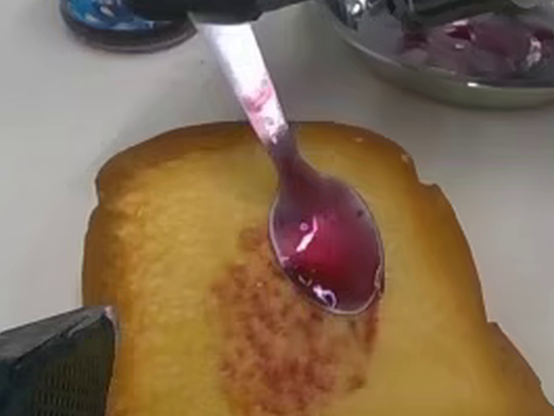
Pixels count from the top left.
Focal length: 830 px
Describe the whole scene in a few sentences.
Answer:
A metal spoon coated in dark red, jam-like spread rests over a slice of golden bread on a pale surface, with a reddish smear on the bread beneath it. A shiny metal dish with more of the red substance sits at the upper right, and part of a blue round object is at the upper left. Dark gripper parts show at the top and lower left edges.
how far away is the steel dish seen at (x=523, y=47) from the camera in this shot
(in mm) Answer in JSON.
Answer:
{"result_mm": 333}
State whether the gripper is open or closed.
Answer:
Closed around the spoon's handle, it appears
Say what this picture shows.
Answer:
A spoon with red spread is held over a slice of bread that has a reddish smear on it.
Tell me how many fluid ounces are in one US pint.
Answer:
One US pint contains 16 US fluid ounces.
